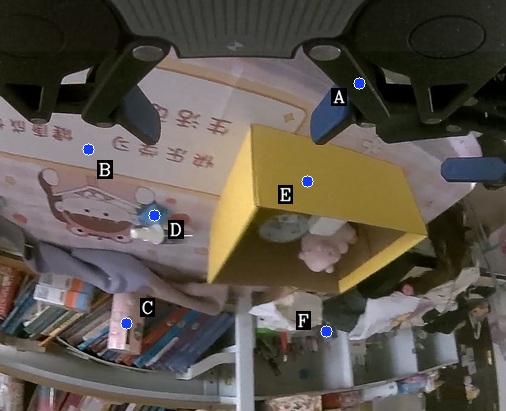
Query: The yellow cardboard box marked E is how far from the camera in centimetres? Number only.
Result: 31.5
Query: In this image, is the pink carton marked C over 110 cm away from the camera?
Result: no
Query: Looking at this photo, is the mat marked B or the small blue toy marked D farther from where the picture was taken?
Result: small blue toy
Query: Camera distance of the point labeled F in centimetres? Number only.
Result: 101.5
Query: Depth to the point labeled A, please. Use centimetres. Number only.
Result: 6.9
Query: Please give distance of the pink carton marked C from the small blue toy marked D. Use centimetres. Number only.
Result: 33.2
